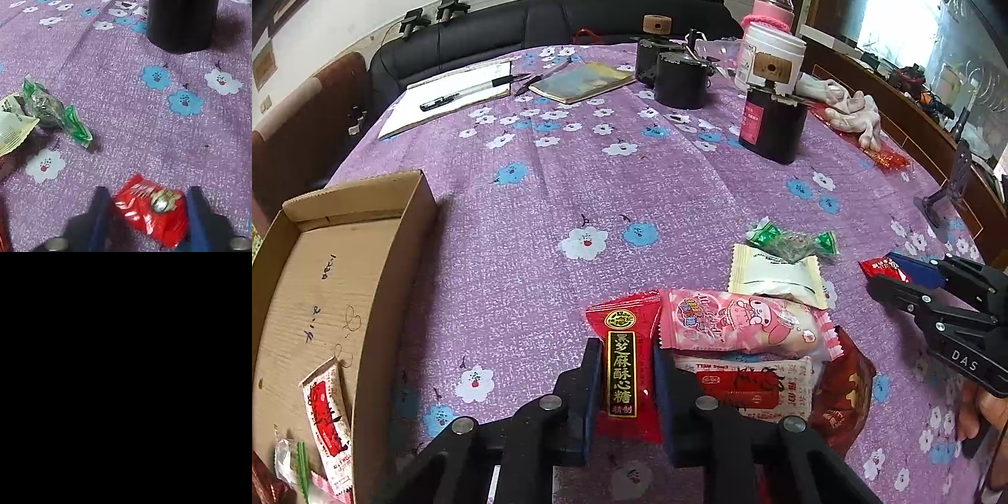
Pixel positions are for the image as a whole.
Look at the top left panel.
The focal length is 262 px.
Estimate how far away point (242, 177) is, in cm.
13.6
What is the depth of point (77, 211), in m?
0.13
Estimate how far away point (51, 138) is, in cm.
15.7
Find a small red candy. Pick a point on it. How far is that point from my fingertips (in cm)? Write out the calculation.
Where the fingertips would meet: at (150, 197), depth: about 12.9 cm
Small red candy: at (150, 214), depth: about 10.8 cm
Forward = object depth - fingertip depth = 10.8 - 12.9 = -2.1 cm
Right of the fingertips: about 0.0 cm
Down from the fingertips: about 0.2 cm
Total distance = sqrt(forward^2 + right^2 + down^2) = sqrt((-2.1)^2 + 0.0^2 + 0.2^2) = 2.1 cm
